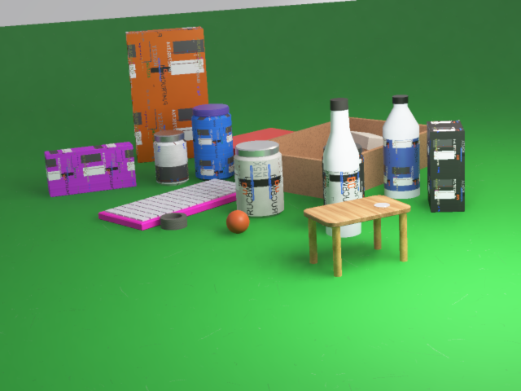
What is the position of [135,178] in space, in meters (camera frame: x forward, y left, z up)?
(2.108, 0.263, 0.035)

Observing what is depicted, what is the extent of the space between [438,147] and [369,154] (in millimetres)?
222

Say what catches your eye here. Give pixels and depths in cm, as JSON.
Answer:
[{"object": "box", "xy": [165, 83], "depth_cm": 228.9}]

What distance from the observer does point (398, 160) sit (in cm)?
188.6

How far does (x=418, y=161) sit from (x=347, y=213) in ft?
1.410

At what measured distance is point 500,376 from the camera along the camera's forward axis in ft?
3.787

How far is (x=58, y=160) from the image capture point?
80.70 inches

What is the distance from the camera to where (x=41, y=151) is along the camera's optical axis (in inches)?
98.69

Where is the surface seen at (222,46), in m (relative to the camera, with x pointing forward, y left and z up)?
(4.522, 0.171, 0.675)

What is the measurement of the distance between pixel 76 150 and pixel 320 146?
0.550 m

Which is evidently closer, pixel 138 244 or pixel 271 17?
pixel 138 244

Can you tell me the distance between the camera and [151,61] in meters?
2.271

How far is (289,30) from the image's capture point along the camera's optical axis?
5.013 metres

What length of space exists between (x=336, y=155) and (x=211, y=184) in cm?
43.5

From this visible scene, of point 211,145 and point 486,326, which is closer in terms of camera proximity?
point 486,326

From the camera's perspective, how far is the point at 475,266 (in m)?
1.517

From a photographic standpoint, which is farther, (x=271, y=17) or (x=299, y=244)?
(x=271, y=17)

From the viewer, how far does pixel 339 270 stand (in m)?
1.505
